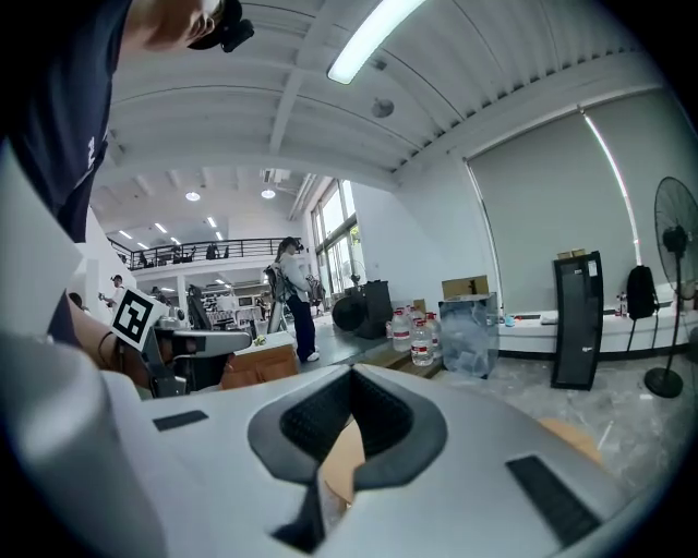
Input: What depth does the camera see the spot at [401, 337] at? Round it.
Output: About 7 feet
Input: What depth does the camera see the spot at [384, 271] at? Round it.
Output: About 10 feet
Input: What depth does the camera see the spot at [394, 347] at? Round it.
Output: About 7 feet
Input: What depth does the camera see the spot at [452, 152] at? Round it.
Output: About 6 feet
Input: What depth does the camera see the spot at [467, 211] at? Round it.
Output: About 6 feet
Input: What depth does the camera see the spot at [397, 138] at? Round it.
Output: About 6 feet
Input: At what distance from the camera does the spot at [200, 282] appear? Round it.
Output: About 19 feet
